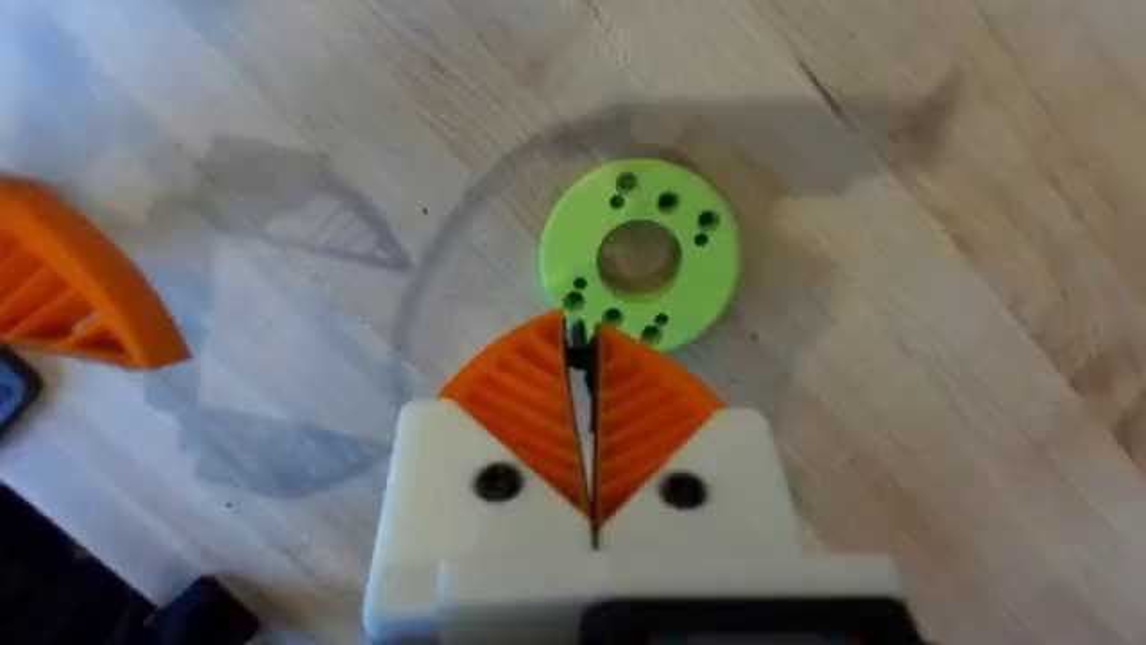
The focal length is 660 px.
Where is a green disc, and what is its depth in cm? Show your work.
Location: (638, 189)
Endpoints: (547, 222), (736, 276)
Size in pixels = √((736 - 547)² + (276 - 222)²) = 197 px
True size ≈ 8.6 cm
Depth = focal length × true size / size in pixels = 660 × 8.6 / 197 = 28.8 cm
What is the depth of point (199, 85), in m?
0.30
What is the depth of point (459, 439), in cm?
15.3
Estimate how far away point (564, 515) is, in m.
0.14
